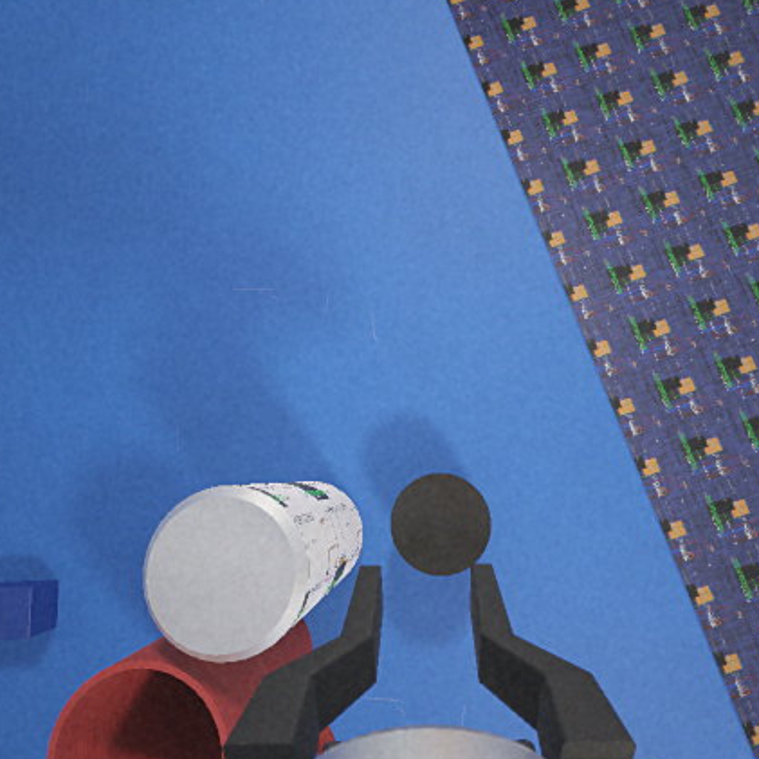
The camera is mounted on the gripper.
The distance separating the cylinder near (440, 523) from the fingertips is 4.2 in.
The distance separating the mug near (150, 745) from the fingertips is 7.6 in.
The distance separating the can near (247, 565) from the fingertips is 2.9 in.
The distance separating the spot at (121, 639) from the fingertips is 10.2 in.
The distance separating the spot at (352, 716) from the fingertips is 7.6 in.
